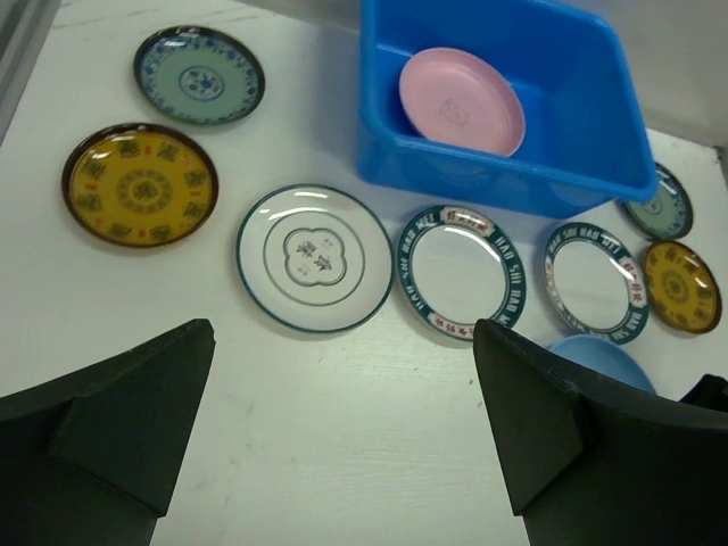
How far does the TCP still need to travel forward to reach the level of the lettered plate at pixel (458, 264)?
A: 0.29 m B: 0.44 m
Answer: A
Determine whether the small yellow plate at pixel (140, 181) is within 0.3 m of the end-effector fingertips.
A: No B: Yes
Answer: A
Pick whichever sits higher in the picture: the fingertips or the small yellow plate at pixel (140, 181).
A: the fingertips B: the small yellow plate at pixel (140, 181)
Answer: B
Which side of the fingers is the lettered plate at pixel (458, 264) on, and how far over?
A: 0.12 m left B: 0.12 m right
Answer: B
